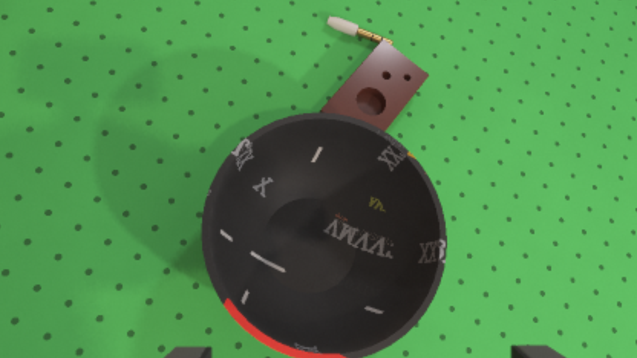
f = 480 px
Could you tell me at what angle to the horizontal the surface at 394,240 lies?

~51 deg.

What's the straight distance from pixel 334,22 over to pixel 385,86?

~0.07 m.

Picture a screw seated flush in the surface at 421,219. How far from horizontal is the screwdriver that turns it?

~11 deg.

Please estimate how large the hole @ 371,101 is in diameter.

~0.02 m.

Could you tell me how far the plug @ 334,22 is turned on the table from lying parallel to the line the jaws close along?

~17 deg.

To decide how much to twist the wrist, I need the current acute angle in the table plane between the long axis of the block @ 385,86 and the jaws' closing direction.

~52 deg.

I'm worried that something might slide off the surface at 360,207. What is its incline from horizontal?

~39 deg.

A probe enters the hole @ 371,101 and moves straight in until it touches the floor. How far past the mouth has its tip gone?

~0.01 m.

